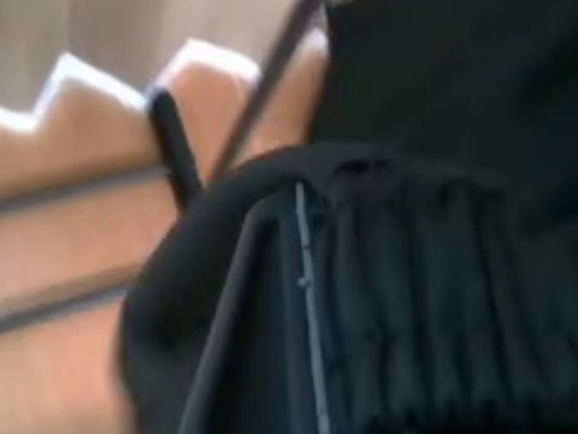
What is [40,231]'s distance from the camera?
1124 millimetres

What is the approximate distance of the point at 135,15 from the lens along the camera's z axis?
3.491 ft

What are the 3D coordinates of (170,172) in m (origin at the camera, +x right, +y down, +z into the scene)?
(-0.176, -0.066, 1.201)

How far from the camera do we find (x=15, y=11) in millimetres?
861

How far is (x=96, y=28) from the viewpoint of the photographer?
1102mm

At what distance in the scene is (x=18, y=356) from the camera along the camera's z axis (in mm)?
1064

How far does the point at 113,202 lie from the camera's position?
1168 millimetres

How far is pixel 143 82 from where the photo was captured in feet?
3.987

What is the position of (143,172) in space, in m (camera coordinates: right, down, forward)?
(-0.215, -0.065, 1.192)

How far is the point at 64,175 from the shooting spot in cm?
116.4

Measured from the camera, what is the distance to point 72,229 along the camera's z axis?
113.8 centimetres
